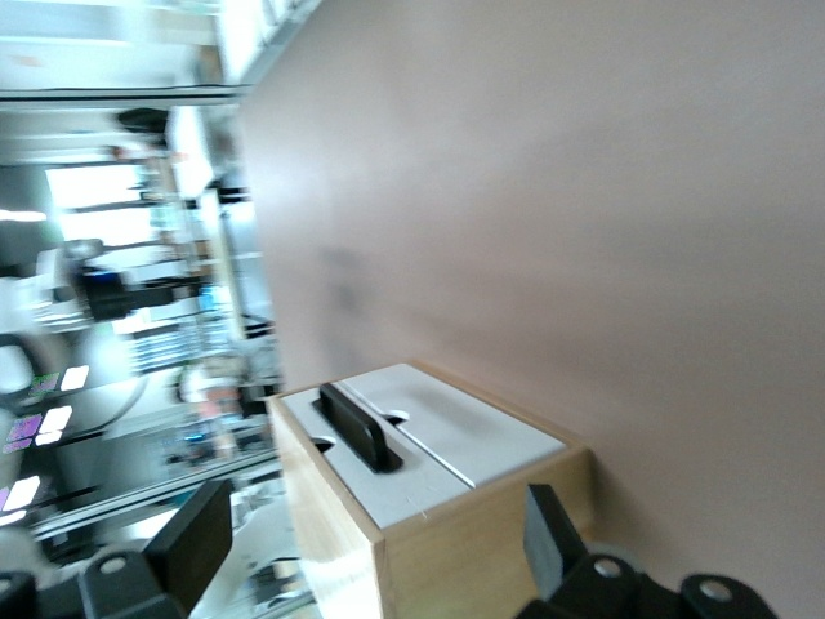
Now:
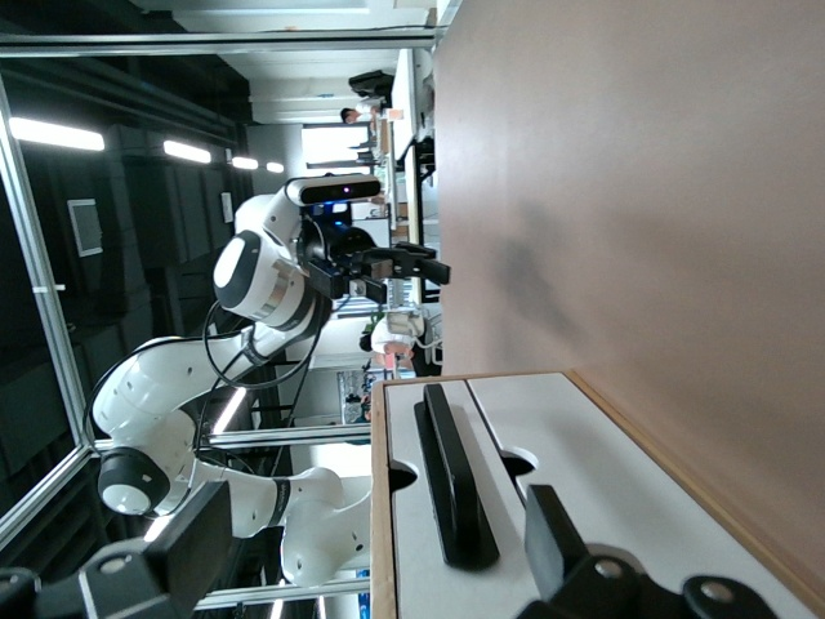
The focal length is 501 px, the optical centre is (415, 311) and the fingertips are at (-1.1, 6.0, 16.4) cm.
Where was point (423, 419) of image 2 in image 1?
[322, 410]
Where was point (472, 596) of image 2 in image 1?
[396, 481]
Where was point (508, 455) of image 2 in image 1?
[387, 417]
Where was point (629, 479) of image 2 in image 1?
[464, 410]
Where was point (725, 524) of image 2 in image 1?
[519, 419]
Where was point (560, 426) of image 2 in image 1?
[414, 393]
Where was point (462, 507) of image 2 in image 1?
[378, 441]
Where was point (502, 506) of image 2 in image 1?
[394, 440]
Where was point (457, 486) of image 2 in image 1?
[372, 430]
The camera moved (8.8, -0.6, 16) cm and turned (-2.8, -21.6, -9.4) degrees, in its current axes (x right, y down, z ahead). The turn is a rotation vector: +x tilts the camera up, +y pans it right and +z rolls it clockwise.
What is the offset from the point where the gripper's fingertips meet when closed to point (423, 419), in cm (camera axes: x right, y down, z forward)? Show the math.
Match in image 1: (322, 410)
Lens distortion: small
Corrected for the turn = (322, 410) rotated by (2.8, 21.6, 9.4) degrees = (499, 384)
Shift in x = 499 - 423 = 76 px
Pixels from centre = 499 - 415 = 84 px
Depth = (focal length × move right - pixels from centre × move ahead) / shift = (501 × 8.8 - 84 × 16) / 76 = (4408.8 - 1344) / 76 = 3064.8 / 76 = 40.3 cm
Right of the camera = (x - centre x) × depth / focal length = (423 - 415) × 40.3 / 501 = 0.6 cm
Down from the camera = (y - centre y) × depth / focal length = (419 - 311) × 40.3 / 501 = 8.7 cm
From the fingertips = (right, down, depth) - fingertips = (0.6, 8.7, 40.3) - (-1.1, 6.0, 16.4) = (1.7, 2.7, 23.9) cm
Would the fingertips close on that exact spot? no
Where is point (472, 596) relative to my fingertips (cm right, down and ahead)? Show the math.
Match in image 1: (396, 481)
Lens distortion: small
Corrected for the turn = (396, 481) rotated by (2.8, 21.6, 9.4) degrees = (562, 472)
Shift in y = 472 - 596 = -124 px
Pixels from centre = 472 - 311 = 161 px
Depth = (focal length × move down - pixels from centre × move ahead) / shift = (501 × (-0.6) - 161 × 16) / (-124) = (-300.6 - 2576) / (-124) = -2876.6 / (-124) = 23.2 cm
Right of the camera = (x - centre x) × depth / focal length = (472 - 415) × 23.2 / 501 = 2.6 cm
Down from the camera = (y - centre y) × depth / focal length = (596 - 311) × 23.2 / 501 = 13.2 cm
From the fingertips = (right, down, depth) - fingertips = (2.6, 13.2, 23.2) - (-1.1, 6.0, 16.4) = (3.7, 7.2, 6.8) cm
Would the fingertips close on that exact spot? no
